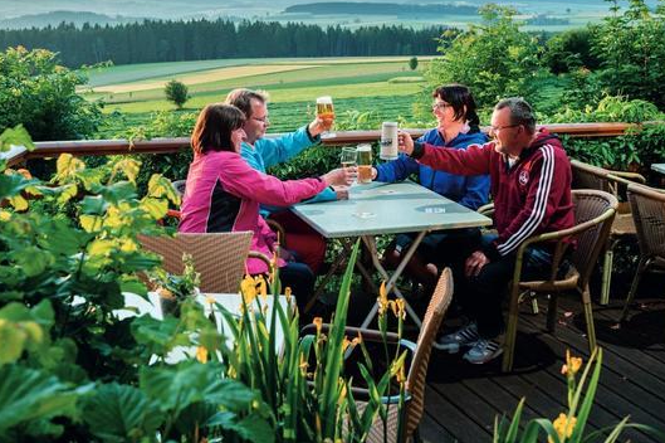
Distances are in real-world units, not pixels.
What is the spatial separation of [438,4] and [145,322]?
29.7 meters

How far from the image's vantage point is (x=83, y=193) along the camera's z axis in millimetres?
4954

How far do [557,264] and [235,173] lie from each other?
5.26 feet

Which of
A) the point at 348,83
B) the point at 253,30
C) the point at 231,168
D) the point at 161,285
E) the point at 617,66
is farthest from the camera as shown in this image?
the point at 348,83

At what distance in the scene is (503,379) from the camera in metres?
4.24

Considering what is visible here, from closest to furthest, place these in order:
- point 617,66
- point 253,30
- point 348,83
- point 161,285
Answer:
point 161,285 < point 617,66 < point 253,30 < point 348,83

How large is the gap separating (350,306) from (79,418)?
4.26m

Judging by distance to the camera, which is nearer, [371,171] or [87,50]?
[371,171]

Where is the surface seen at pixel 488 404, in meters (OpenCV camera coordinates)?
(0.68, 0.80, 3.96)

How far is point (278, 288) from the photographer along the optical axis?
1990 millimetres

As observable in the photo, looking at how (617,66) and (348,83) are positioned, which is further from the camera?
(348,83)

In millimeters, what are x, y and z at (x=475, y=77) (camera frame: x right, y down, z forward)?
(2293, -2304, 14567)

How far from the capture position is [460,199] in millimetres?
5046

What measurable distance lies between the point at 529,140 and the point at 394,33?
16850mm

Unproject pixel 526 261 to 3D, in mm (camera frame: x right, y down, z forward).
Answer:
(952, 195, 4465)

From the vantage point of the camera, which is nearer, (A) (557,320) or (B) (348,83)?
(A) (557,320)

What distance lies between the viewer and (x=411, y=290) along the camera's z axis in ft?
18.0

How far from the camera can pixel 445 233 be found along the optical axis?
4.90m

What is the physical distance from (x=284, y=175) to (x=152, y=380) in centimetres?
449

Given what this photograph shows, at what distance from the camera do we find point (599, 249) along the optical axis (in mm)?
4345

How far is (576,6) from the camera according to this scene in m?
31.0

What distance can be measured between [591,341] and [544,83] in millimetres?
11623

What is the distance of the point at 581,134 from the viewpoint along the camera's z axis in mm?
5721
